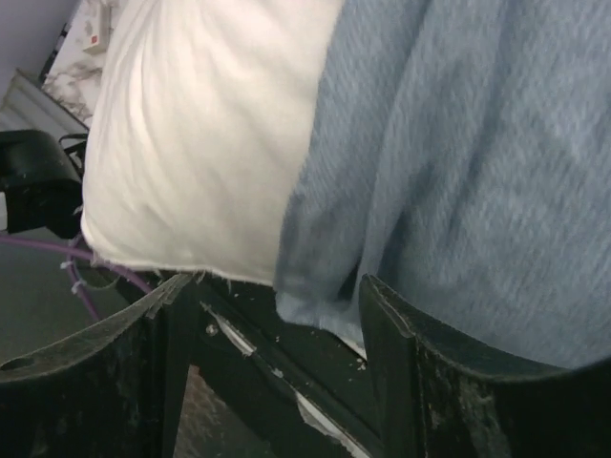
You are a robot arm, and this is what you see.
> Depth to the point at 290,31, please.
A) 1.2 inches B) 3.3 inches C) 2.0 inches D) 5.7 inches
D
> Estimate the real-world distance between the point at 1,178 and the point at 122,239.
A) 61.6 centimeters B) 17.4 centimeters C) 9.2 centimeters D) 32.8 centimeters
B
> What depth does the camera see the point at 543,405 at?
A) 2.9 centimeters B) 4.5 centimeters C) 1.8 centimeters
B
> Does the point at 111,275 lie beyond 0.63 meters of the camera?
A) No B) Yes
A
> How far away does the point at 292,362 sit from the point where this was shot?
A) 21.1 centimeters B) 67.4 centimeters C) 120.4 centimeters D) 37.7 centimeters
D
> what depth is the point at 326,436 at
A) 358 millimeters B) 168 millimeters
A
